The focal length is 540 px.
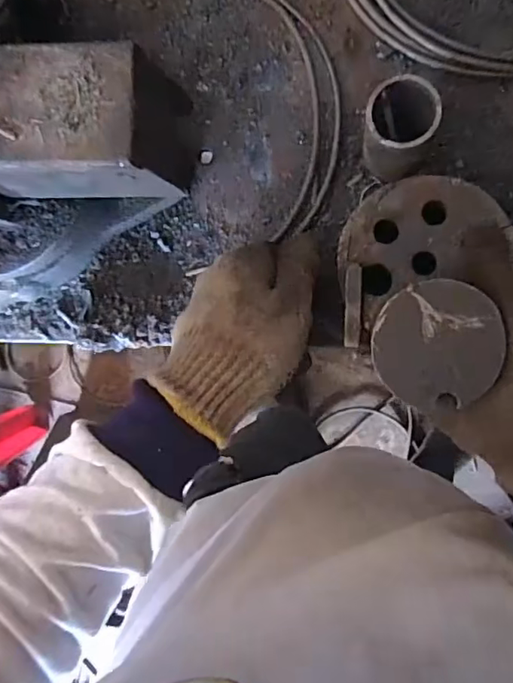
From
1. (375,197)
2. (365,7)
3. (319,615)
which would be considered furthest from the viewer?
(365,7)

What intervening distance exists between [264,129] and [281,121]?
0.013m

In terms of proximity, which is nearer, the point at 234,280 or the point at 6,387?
the point at 234,280

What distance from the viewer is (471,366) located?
0.953ft

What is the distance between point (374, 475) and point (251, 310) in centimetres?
15.1

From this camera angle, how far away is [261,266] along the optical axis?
0.309 meters

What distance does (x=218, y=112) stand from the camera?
388mm

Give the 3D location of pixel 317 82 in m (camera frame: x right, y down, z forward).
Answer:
(0.043, -0.184, 0.368)

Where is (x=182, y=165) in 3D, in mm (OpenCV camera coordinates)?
(-54, -131, 393)

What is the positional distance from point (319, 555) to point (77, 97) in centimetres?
26.2

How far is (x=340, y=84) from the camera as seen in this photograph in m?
0.367

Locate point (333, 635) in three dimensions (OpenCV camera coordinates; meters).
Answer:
(0.034, 0.127, 0.240)

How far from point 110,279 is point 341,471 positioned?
0.710ft

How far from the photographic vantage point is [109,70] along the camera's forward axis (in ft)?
0.862

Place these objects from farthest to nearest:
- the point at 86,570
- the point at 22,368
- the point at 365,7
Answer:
1. the point at 22,368
2. the point at 365,7
3. the point at 86,570

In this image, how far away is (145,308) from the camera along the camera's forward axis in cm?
39.5

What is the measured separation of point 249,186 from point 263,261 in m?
0.102

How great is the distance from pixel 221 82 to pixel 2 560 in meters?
0.332

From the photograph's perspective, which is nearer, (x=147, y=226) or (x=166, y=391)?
(x=166, y=391)

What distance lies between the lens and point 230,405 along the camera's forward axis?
0.284m

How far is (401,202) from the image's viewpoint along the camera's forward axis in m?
0.326

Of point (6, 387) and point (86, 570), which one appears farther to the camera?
point (6, 387)

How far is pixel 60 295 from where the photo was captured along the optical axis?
0.410 meters
